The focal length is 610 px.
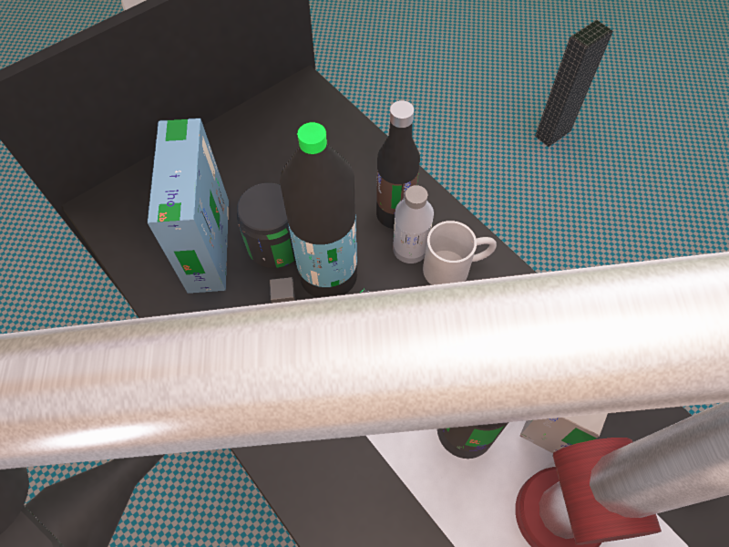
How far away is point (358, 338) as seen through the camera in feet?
0.784

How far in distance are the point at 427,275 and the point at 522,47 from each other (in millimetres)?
1904

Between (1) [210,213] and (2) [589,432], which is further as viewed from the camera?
(1) [210,213]

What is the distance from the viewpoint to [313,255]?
0.793 metres

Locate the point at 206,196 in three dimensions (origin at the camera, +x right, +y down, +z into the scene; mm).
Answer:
(-214, -104, 824)

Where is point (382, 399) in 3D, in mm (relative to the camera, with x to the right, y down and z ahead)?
(7, 49, 237)

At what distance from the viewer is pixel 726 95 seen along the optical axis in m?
2.347

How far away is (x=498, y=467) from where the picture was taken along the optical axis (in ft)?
2.574

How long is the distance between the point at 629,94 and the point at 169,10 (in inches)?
78.60

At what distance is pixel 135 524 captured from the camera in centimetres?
161.7

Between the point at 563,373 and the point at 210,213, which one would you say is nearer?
the point at 563,373

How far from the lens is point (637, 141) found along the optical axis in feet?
7.344

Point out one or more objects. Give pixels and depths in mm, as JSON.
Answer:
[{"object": "bottle", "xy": [396, 163], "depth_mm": 830}, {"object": "cube", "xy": [282, 290], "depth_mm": 873}, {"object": "jar", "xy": [265, 225], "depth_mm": 840}]

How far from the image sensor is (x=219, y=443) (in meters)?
0.253

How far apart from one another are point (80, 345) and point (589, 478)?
49.2cm

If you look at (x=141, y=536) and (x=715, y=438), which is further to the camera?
(x=141, y=536)

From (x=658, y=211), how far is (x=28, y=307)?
2099mm

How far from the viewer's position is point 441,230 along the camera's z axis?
883 millimetres
